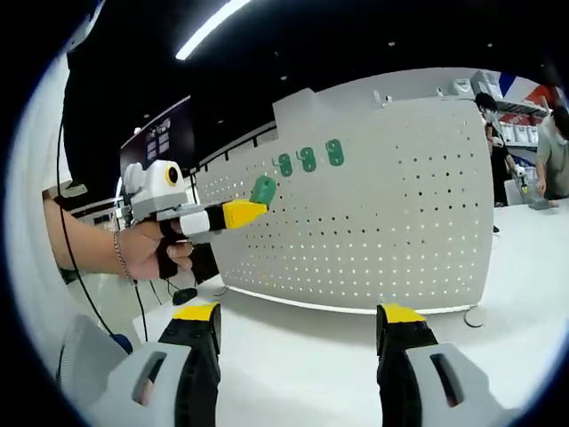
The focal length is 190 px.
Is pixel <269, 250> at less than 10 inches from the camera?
no
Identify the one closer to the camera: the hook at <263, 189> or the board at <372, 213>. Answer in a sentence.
The hook is in front.
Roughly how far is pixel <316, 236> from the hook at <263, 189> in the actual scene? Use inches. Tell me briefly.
approx 7.2 inches
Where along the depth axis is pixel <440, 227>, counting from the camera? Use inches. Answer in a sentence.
It's roughly 9.3 inches from the lens.
